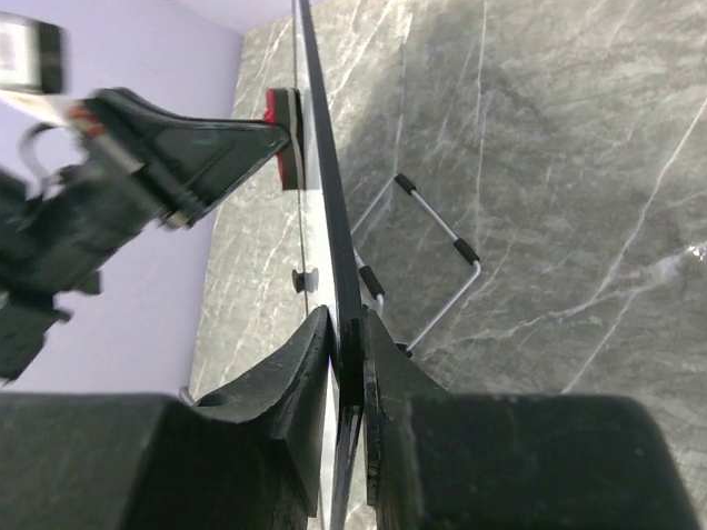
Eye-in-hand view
Between point x=93, y=318 and point x=623, y=338, the greater distance from the camera belongs to point x=93, y=318.
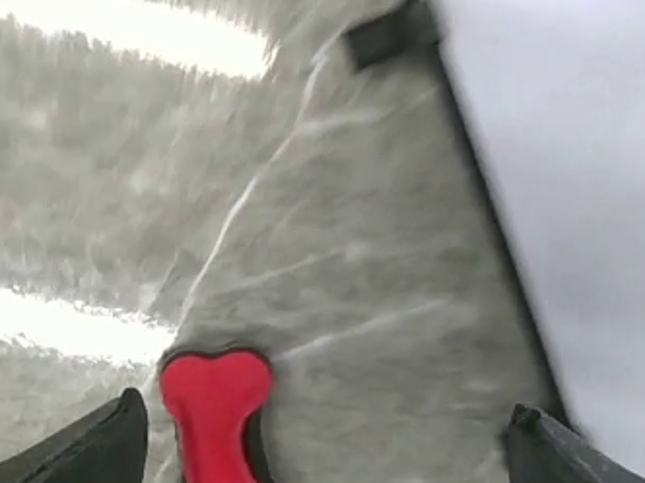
Between point x=562, y=472 and point x=496, y=107, the greater distance from the camera belongs to point x=496, y=107.
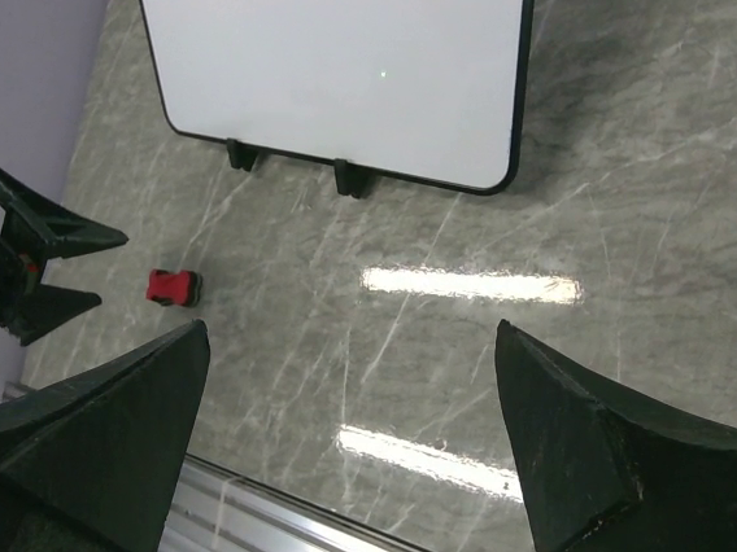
Between point x=99, y=217 and point x=500, y=4, the greater distance from the camera belongs to point x=99, y=217.
